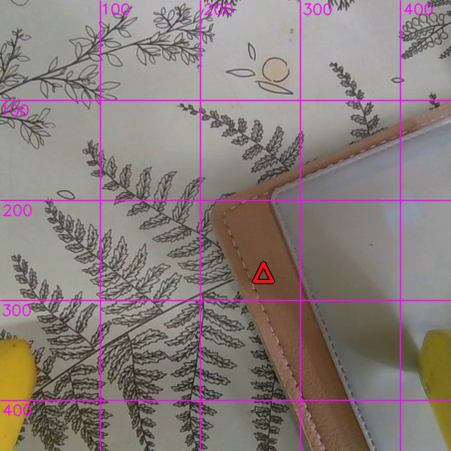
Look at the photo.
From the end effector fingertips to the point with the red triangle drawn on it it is 2.3 centimetres.
